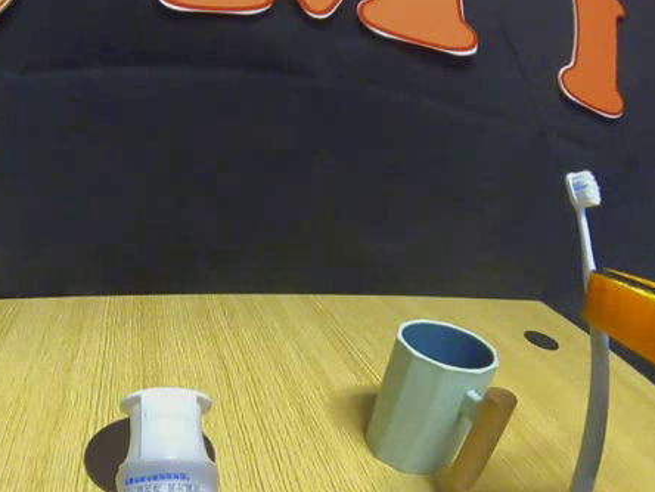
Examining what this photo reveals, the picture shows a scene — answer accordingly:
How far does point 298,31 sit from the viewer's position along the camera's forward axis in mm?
515

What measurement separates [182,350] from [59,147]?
30.5cm

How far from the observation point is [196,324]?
0.54 m

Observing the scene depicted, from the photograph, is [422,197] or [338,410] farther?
[422,197]

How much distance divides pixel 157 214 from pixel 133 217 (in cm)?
2.9

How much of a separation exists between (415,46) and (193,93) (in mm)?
291

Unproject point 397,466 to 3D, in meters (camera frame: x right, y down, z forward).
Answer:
(0.068, 0.193, 0.345)

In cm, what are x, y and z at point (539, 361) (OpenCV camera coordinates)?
(30.9, 15.5, 60.7)

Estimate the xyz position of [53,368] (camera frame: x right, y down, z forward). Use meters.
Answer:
(-0.267, 0.131, 0.391)

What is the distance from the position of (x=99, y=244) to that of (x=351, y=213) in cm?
33.0

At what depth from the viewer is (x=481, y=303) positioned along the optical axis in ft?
2.54

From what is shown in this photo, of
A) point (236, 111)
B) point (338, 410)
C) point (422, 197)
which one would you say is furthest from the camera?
point (422, 197)

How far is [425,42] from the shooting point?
1.842 ft

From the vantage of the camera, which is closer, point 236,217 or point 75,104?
point 75,104

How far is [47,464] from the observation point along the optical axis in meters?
0.26

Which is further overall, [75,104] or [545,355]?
[545,355]

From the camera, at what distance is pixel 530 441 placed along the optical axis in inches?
16.48

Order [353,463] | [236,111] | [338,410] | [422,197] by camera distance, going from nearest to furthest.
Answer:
1. [353,463]
2. [338,410]
3. [236,111]
4. [422,197]

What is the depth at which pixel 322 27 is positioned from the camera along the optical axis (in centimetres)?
52.0

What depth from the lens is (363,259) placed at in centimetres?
67.7

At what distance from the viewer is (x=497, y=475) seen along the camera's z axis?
359 millimetres

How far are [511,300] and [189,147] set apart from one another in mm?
608

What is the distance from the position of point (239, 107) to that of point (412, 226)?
11.80 inches
